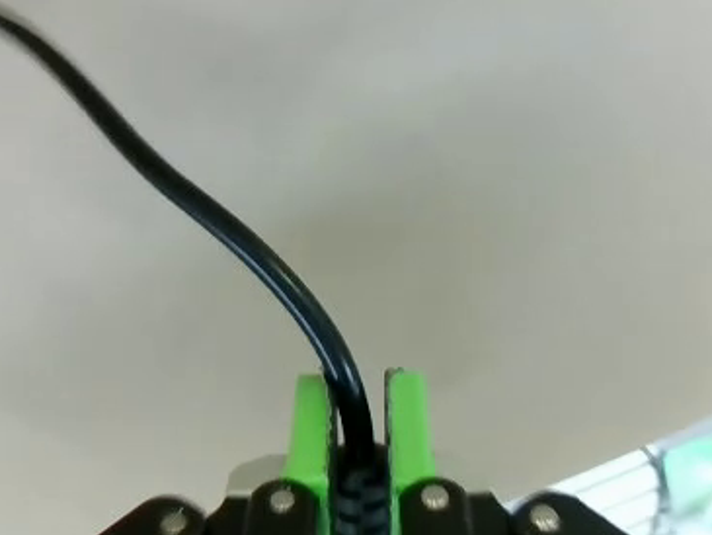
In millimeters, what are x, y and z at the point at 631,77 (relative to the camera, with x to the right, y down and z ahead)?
(114, -77, 270)

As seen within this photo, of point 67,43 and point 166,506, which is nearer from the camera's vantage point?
point 166,506

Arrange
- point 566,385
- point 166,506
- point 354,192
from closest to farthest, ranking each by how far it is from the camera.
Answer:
1. point 166,506
2. point 354,192
3. point 566,385

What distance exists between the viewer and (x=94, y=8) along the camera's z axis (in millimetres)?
253

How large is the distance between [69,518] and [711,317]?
332 mm

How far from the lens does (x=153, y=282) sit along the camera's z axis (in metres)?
0.29

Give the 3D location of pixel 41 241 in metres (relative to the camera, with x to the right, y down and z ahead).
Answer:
(-0.134, -0.010, 0.282)

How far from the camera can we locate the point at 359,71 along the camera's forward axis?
0.871ft

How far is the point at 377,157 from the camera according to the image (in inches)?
10.91

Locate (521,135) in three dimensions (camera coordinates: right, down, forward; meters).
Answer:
(0.067, -0.053, 0.276)

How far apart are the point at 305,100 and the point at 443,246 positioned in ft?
0.27

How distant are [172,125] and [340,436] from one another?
17.2cm

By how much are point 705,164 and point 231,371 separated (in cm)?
22.7

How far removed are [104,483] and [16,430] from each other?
50mm

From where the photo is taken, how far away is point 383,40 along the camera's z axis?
0.26 m

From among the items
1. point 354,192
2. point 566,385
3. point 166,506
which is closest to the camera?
point 166,506

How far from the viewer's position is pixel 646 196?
11.27 inches

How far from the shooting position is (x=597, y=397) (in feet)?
1.04

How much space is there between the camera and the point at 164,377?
1.000ft

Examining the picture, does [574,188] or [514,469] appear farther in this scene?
[514,469]

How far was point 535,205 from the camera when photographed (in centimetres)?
28.6

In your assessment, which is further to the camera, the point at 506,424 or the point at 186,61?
the point at 506,424

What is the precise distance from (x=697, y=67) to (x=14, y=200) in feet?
0.97
